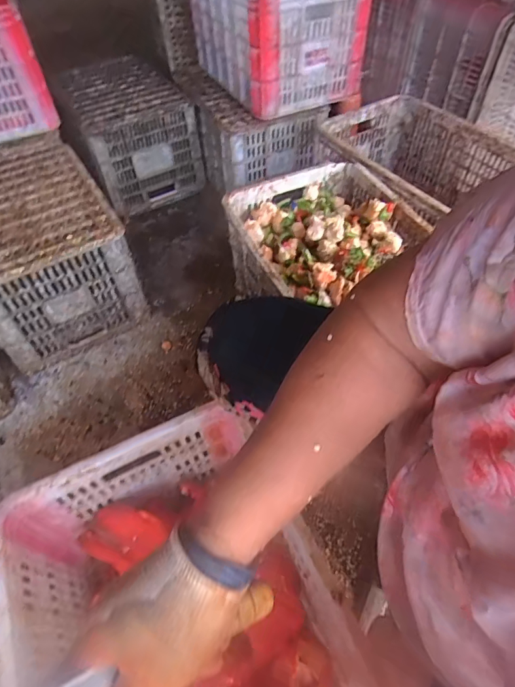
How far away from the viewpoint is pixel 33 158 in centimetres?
108.8

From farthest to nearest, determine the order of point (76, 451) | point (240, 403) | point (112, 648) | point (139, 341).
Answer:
point (139, 341) > point (76, 451) > point (240, 403) > point (112, 648)

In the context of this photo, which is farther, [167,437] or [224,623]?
[167,437]

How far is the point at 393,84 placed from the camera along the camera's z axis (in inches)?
52.89

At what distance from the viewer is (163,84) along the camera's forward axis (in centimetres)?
130.3

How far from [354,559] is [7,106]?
1.34 metres

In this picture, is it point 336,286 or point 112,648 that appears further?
point 336,286

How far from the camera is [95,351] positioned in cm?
107.3

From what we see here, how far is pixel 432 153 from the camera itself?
1.27 metres

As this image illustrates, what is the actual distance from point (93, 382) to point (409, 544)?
85.9 centimetres

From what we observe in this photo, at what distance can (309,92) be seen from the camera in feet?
3.79

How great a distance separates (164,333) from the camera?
43.19 inches

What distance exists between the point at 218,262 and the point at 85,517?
2.473ft

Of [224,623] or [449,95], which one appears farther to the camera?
[449,95]

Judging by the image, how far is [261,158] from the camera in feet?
4.08

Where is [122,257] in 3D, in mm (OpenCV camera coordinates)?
(-302, -194, 950)

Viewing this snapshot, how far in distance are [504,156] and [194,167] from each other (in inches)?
36.28

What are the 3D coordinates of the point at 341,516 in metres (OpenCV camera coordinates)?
(0.162, 0.329, 0.827)

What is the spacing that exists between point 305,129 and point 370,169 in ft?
1.11

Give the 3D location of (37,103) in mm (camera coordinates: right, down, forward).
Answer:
(-588, -644, 1118)

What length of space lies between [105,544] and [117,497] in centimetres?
6.7

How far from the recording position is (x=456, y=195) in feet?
4.12

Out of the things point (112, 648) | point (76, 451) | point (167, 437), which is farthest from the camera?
point (76, 451)
